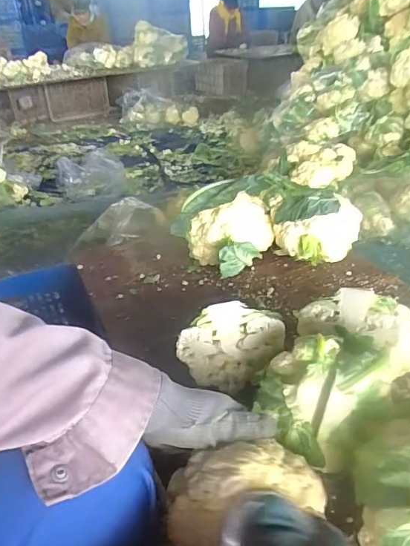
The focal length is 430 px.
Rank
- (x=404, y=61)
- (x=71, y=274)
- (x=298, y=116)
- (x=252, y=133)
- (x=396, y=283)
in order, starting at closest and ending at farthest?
(x=396, y=283) → (x=71, y=274) → (x=404, y=61) → (x=298, y=116) → (x=252, y=133)

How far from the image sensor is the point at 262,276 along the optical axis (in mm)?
801

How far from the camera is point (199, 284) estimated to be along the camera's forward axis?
787 mm

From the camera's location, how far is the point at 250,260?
77.5 centimetres

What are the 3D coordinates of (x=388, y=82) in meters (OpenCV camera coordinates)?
(0.706, -0.735, 1.635)

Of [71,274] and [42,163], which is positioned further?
[42,163]

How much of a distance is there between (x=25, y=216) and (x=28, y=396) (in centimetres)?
171.9

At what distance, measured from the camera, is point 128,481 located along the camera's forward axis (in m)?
0.349

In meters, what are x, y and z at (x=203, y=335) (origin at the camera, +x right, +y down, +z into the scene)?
(-0.002, 0.083, 0.567)

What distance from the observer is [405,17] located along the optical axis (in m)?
1.770

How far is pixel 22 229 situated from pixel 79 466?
5.384 feet

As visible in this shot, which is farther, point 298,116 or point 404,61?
point 298,116

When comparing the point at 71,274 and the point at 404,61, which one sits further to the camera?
the point at 404,61

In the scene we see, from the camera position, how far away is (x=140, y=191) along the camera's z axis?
205.7 cm

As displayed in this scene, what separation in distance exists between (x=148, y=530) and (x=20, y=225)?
1.703 meters

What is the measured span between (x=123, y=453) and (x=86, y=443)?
3.1 cm

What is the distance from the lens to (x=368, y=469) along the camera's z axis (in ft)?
1.189

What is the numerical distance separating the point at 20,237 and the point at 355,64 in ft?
4.928

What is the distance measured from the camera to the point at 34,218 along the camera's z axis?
72.98 inches

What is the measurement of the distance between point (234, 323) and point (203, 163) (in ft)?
5.959

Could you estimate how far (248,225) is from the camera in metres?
0.804

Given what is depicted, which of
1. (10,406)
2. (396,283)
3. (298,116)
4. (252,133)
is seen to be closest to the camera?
(10,406)

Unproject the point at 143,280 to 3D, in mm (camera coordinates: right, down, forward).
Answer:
(-116, 13, 807)
